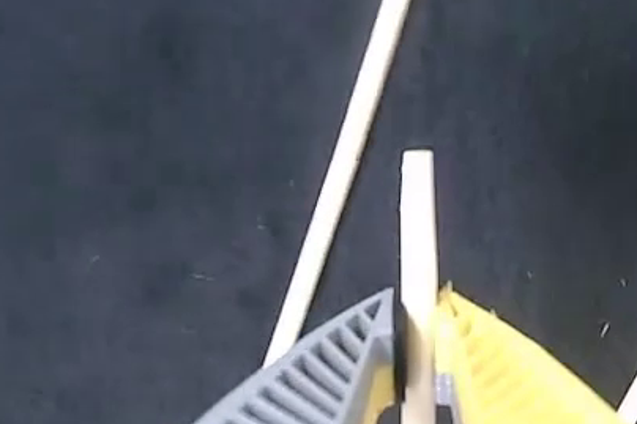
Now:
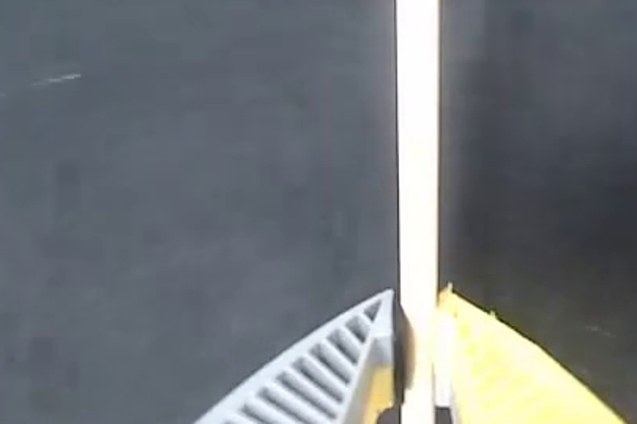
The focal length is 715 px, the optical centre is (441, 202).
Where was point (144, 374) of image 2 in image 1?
[2, 221]
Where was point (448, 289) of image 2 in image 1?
moved
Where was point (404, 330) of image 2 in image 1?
moved
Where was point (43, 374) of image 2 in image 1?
out of view
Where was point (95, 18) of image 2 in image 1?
out of view
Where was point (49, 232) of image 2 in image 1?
out of view
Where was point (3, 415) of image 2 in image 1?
out of view
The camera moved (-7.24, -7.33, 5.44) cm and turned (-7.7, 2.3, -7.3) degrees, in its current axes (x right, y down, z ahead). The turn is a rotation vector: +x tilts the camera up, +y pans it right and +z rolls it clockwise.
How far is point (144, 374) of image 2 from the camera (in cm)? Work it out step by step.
In image 1: (2, 221)
Lens distortion: small
Corrected for the turn = (2, 221) rotated by (7.7, -2.3, 7.3) degrees = (-36, 64)
Disparity in y = 64 - 374 = -310 px
Pixels from centre = 64 - 202 = -138 px
Depth = (focal length · move down - pixels from centre · move ahead) / disparity = (715 · (-7.33) - (-138) · 5.44) / (-310) = (-5240.95 - (-750.72)) / (-310) = -4490.23 / (-310) = 14.5 cm
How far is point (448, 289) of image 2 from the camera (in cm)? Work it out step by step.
In image 1: it moved, so can't triangulate
Estimated depth ≈ 13.1 cm
